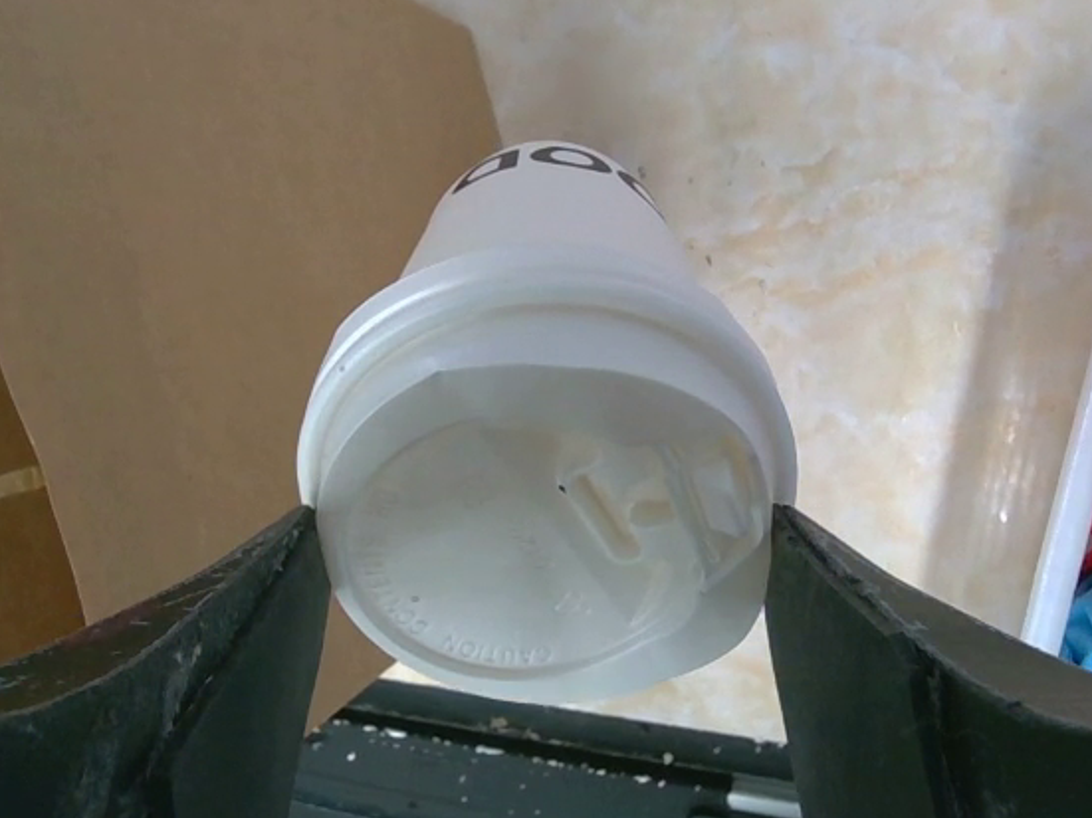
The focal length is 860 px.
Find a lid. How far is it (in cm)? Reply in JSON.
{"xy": [547, 515], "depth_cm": 13.5}
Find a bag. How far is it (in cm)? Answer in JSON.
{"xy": [191, 218], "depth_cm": 23.2}
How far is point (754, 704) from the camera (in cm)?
46.7
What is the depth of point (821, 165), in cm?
41.2
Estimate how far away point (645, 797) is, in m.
0.492
